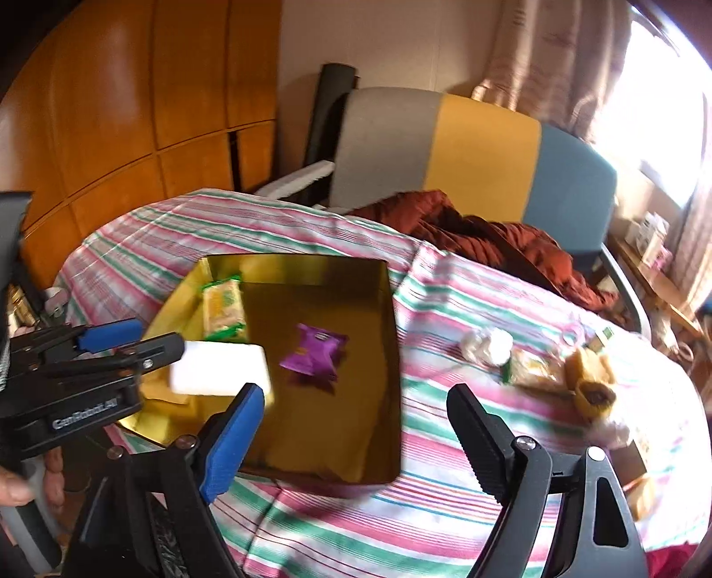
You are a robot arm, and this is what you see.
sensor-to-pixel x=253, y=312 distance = 35 cm.
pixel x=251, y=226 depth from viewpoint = 53 cm.
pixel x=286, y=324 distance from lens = 34 cm.
